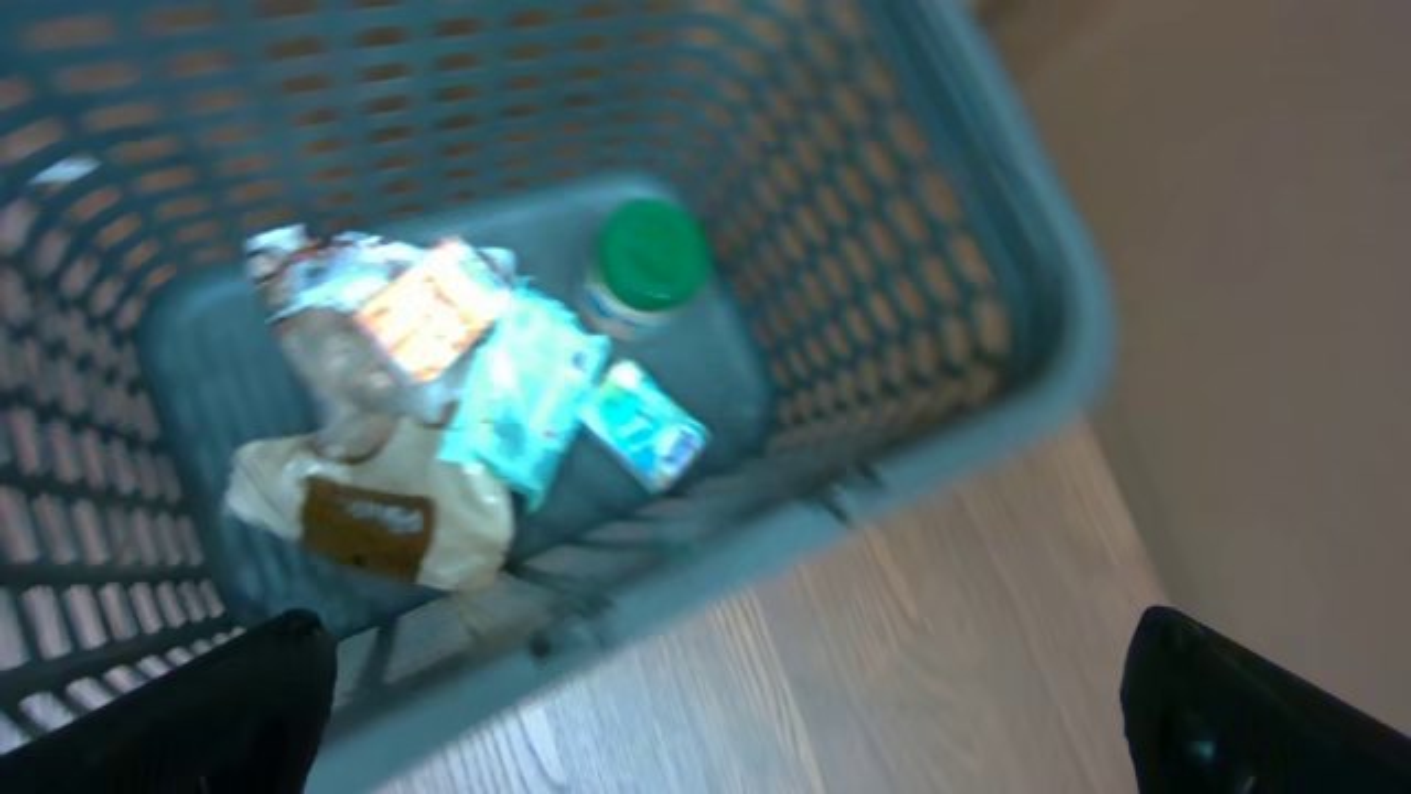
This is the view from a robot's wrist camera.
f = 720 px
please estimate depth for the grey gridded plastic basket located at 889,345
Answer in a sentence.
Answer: Relative to the camera, the grey gridded plastic basket located at 889,345 sits at a depth of 40.2 cm.
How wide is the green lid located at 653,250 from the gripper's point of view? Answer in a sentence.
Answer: The real width of the green lid located at 653,250 is roughly 6.5 cm.
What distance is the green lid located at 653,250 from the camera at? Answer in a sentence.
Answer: In this image, the depth of the green lid located at 653,250 is roughly 43.1 cm.
